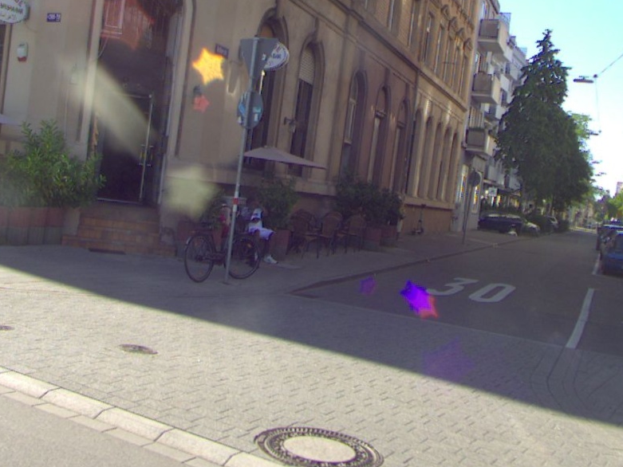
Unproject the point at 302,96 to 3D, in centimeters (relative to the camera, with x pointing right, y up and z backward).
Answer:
(-23, 340, -2000)

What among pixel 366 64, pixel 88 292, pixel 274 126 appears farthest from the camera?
pixel 366 64

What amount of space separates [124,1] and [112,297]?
266 inches

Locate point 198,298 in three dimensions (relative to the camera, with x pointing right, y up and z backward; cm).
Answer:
(-152, -83, -1053)

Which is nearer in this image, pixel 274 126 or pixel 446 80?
pixel 274 126

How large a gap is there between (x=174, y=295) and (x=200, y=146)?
466cm

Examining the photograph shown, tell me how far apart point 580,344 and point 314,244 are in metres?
10.2

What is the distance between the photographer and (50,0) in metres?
13.7

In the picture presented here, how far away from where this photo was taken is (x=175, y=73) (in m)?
14.5

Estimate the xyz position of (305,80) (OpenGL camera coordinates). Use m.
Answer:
(-0.17, 3.66, -19.50)

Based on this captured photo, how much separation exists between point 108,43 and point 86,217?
3.74 metres

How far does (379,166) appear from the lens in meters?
26.6

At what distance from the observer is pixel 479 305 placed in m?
13.9

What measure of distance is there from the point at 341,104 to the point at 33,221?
1079cm

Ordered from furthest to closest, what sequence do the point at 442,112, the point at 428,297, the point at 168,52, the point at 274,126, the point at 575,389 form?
the point at 442,112 → the point at 274,126 → the point at 168,52 → the point at 428,297 → the point at 575,389

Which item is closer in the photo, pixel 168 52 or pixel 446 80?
pixel 168 52

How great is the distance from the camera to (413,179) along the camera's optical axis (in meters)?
31.4

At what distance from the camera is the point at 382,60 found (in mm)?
24755

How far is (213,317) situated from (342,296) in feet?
14.2

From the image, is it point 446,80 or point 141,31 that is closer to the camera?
point 141,31

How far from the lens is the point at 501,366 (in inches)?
339

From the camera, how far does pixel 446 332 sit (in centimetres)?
1053

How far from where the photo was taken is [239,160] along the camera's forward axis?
16316 millimetres
